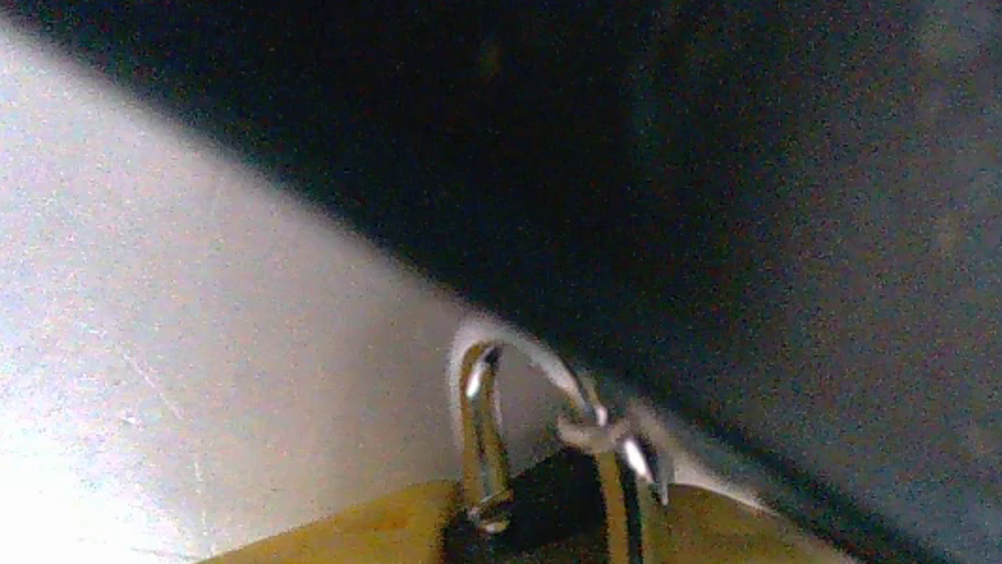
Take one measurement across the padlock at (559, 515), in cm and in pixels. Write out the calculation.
True span ≈ 2.3 cm
Opposite edges: (459, 515), (660, 515)
Span in pixels = 660 - 459 = 201 px
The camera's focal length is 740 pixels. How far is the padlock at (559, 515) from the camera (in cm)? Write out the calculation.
Distance from the camera = focal length * true span / span in pixels = 740 * 2.3 / 201 = 8.5 cm
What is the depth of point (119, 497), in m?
0.09
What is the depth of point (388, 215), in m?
0.09
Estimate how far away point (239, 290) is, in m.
0.09
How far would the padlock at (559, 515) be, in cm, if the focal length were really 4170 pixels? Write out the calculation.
Distance from the camera = focal length * true span / span in pixels = 4170 * 2.3 / 201 = 47.7 cm
